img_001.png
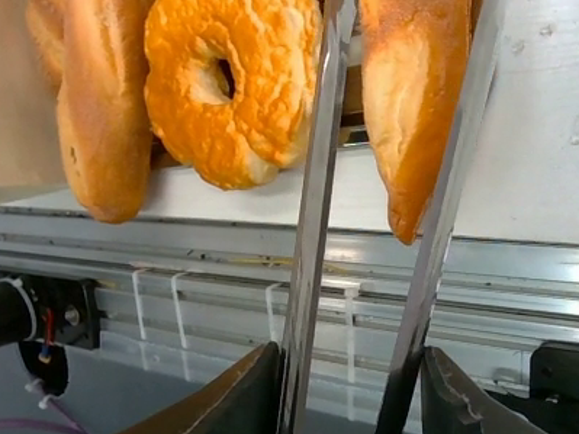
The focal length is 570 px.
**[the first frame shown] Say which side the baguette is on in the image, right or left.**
left

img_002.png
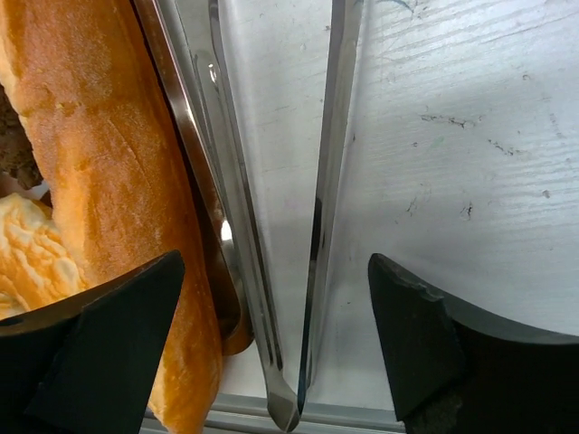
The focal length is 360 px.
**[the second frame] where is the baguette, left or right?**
left

